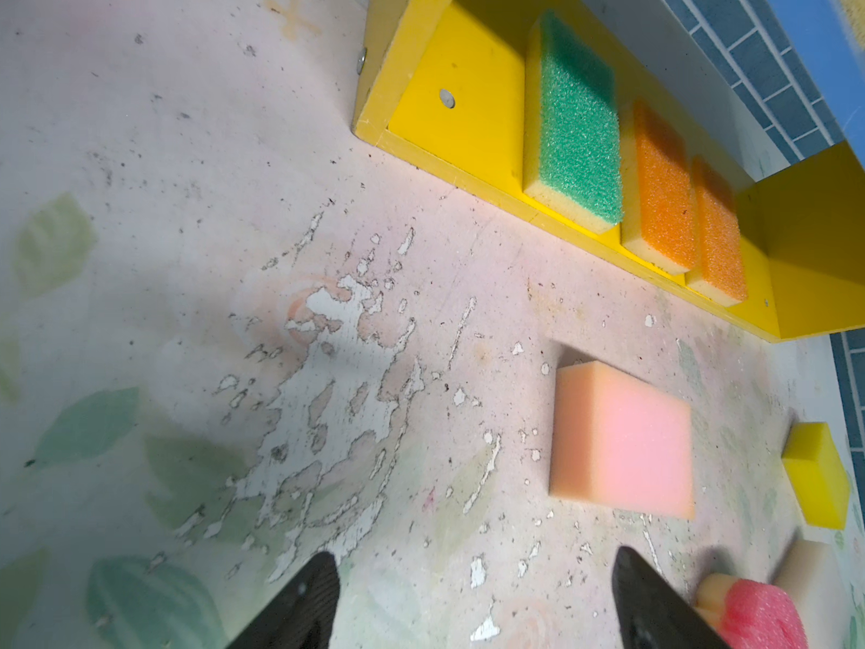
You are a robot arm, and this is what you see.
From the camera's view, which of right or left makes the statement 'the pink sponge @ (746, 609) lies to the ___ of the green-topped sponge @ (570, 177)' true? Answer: Right
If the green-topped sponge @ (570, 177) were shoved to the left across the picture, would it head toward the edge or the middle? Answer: The middle
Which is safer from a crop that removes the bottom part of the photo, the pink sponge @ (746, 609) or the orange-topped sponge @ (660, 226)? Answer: The orange-topped sponge
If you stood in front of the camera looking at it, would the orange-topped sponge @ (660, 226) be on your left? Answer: Yes
